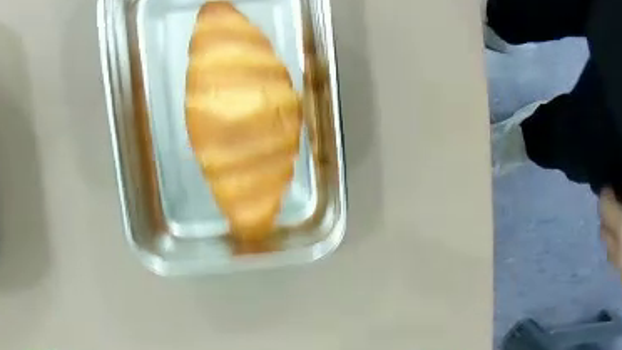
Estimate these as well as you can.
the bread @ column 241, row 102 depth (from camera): 33 cm.
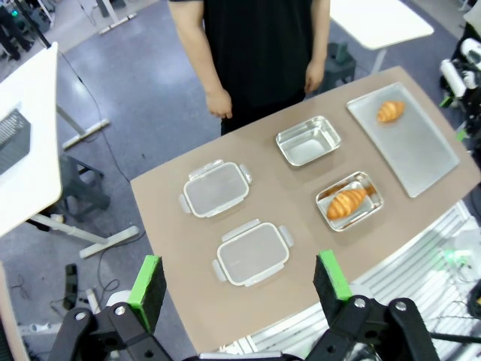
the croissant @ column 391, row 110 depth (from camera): 84 cm.
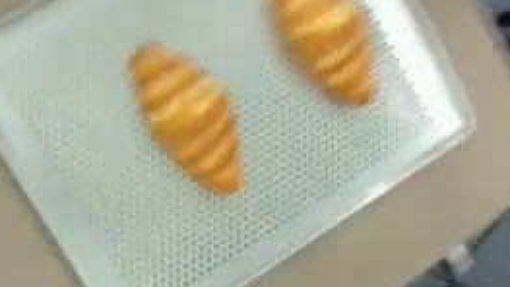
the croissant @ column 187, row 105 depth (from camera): 57 cm.
